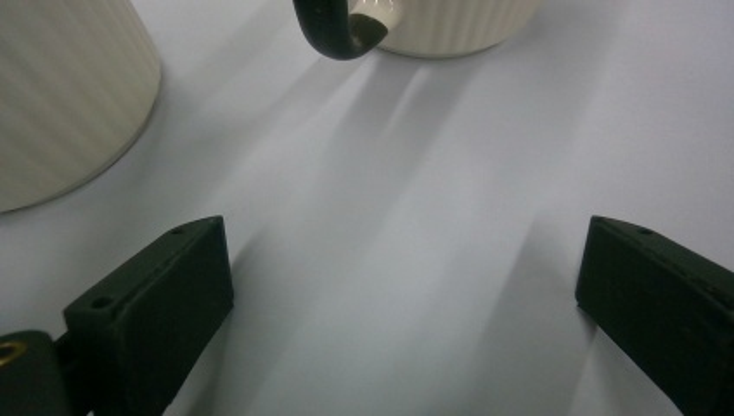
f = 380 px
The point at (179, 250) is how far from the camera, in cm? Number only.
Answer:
6.8
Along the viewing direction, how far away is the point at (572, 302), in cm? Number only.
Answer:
9.7
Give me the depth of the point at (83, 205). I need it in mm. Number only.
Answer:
108
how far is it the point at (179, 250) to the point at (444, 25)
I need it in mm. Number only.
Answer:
100
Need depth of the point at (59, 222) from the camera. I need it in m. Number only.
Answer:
0.105
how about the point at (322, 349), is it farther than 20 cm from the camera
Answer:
No.
